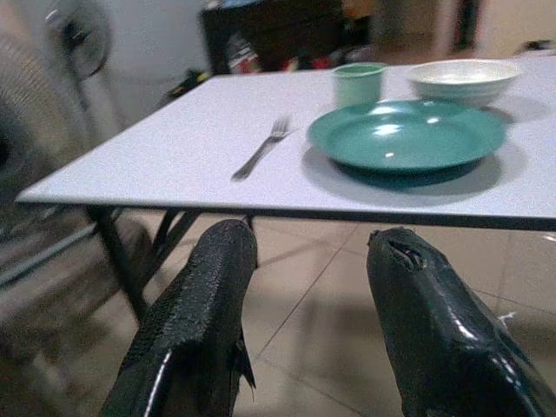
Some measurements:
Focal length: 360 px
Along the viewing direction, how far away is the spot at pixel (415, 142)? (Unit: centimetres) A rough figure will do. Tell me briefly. Approximately 44 cm.
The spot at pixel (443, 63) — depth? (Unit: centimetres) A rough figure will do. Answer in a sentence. The camera is 57 cm from the spot at pixel (443, 63).
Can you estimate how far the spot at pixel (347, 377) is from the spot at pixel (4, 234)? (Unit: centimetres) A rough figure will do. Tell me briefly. Approximately 88 cm.
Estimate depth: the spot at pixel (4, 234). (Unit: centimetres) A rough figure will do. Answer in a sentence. The spot at pixel (4, 234) sits about 81 cm away.
